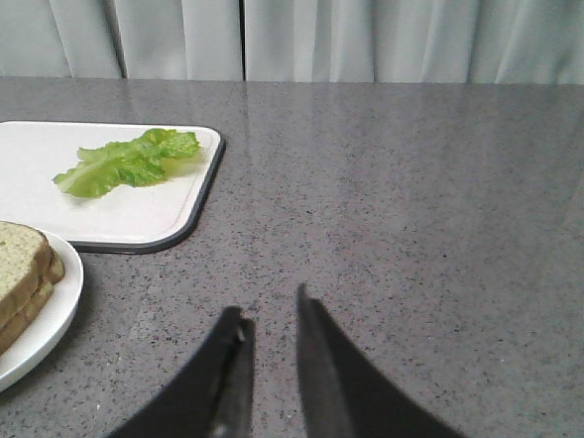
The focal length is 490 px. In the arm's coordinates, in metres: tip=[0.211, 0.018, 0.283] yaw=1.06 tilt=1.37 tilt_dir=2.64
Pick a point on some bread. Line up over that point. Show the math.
Bread: pixel (5, 268)
Where the gripper would land: below the image
Offset right in the image ≈ -0.191 m
Offset up in the image ≈ 0.188 m
Image right, in the arm's axes = (cos(yaw), sin(yaw)) = (cos(1.06), sin(1.06)) = (0.489, 0.872)
Image up, in the arm's axes = (-sin(yaw), cos(yaw)) = (-0.872, 0.489)
Move = offset right × image right + offset up × image up = -0.191 × (0.489, 0.872) + 0.188 × (-0.872, 0.489) = (-0.257, -0.075) m
Goal = tip + move = (0.211, 0.018) + (-0.257, -0.075) = (-0.046, -0.057) m
Distance to move = √((-0.257)² + (-0.075)²) = 0.268 m
Lined up to begin with (within 0.02 m)? 0.268 ≥ 0.02, so no
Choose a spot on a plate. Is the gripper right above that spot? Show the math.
Plate: pixel (52, 322)
Where the gripper would land: below the image
Offset right in the image ≈ -0.162 m
Offset up in the image ≈ 0.170 m
Image right, in the arm's axes = (cos(yaw), sin(yaw)) = (cos(1.06), sin(1.06)) = (0.489, 0.872)
Image up, in the arm's axes = (-sin(yaw), cos(yaw)) = (-0.872, 0.489)
Move = offset right × image right + offset up × image up = -0.162 × (0.489, 0.872) + 0.170 × (-0.872, 0.489) = (-0.227, -0.058) m
Goal = tip + move = (0.211, 0.018) + (-0.227, -0.058) = (-0.016, -0.040) m
Distance to move = √((-0.227)² + (-0.058)²) = 0.234 m
Lined up (within 0.02 m)? 0.234 ≥ 0.02, so no
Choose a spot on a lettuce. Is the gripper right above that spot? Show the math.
Lettuce: pixel (111, 165)
Where the gripper would land: below the image
Offset right in the image ≈ -0.169 m
Offset up in the image ≈ 0.369 m
Image right, in the arm's axes = (cos(yaw), sin(yaw)) = (cos(1.06), sin(1.06)) = (0.489, 0.872)
Image up, in the arm's axes = (-sin(yaw), cos(yaw)) = (-0.872, 0.489)
Move = offset right × image right + offset up × image up = -0.169 × (0.489, 0.872) + 0.369 × (-0.872, 0.489) = (-0.404, 0.033) m
Goal = tip + move = (0.211, 0.018) + (-0.404, 0.033) = (-0.193, 0.051) m
Distance to move = √((-0.404)² + 0.033²) = 0.405 m
Lined up (within 0.02 m)? 0.405 ≥ 0.02, so no
